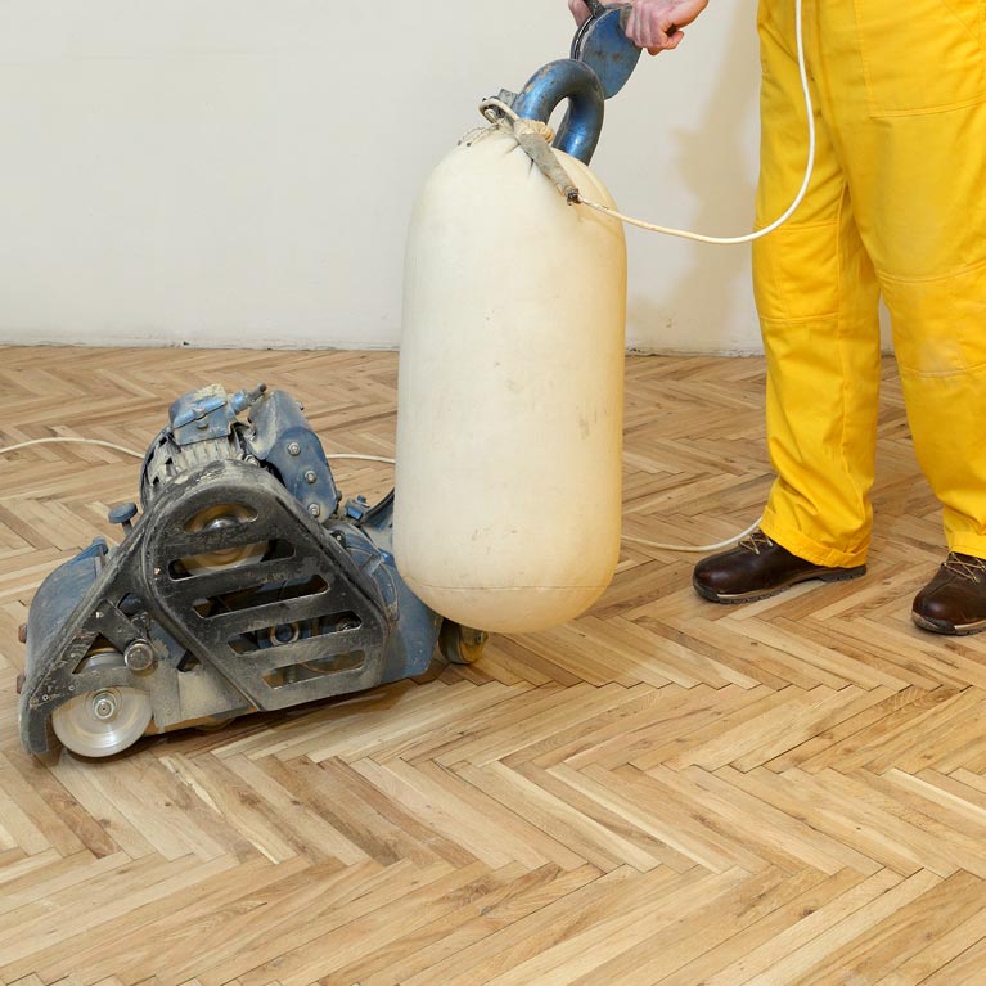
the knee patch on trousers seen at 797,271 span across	0.2 m.
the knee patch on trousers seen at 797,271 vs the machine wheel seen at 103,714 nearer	The machine wheel.
